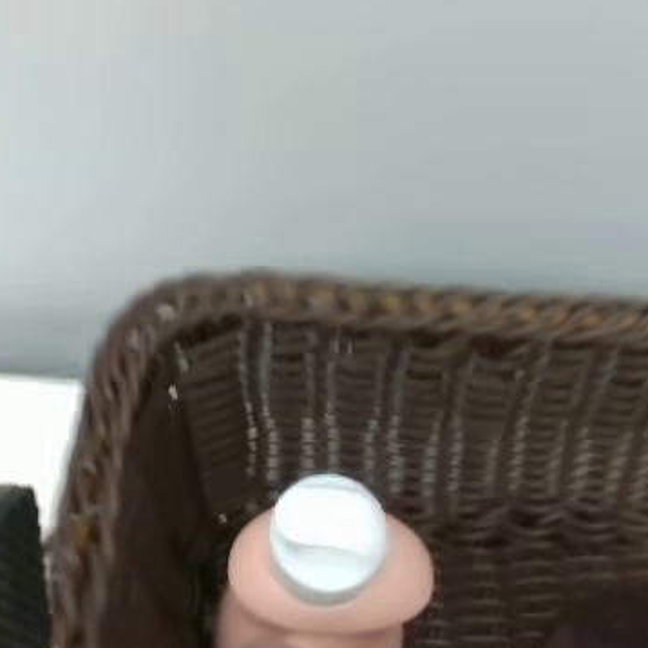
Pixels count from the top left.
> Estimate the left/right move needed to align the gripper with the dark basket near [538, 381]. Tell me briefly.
Something like 52 mm right.
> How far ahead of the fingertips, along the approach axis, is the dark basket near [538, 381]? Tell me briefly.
199 mm ahead.
